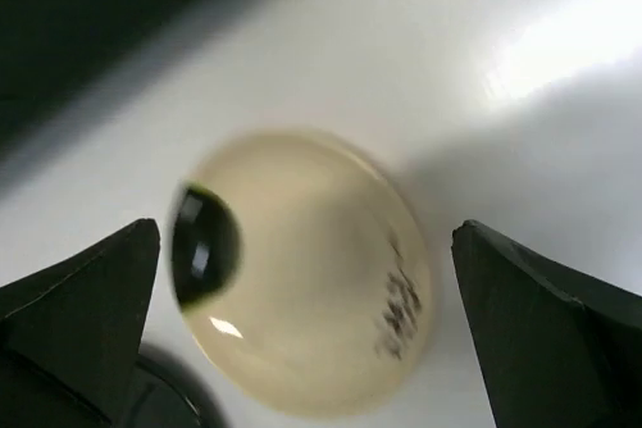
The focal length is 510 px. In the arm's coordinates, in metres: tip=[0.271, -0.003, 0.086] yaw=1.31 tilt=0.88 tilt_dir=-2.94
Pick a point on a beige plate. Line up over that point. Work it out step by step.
Beige plate: pixel (318, 328)
Spot straight below the gripper: (412, 180)
Offset right in the picture ≈ -0.049 m
Offset up in the picture ≈ -0.083 m
Picture right, in the arm's axes = (cos(yaw), sin(yaw)) = (cos(1.31), sin(1.31)) = (0.258, 0.966)
Picture up, in the arm's axes = (-sin(yaw), cos(yaw)) = (-0.966, 0.258)
Move = offset right × picture right + offset up × picture up = -0.049 × (0.258, 0.966) + (-0.083) × (-0.966, 0.258) = (0.068, -0.069) m
New position = tip + move = (0.271, -0.003) + (0.068, -0.069) = (0.339, -0.072) m
Length of the move = √(0.068² + (-0.069)²) = 0.097 m
Lined up before the move (within 0.02 m)? 0.097 ≥ 0.02, so no
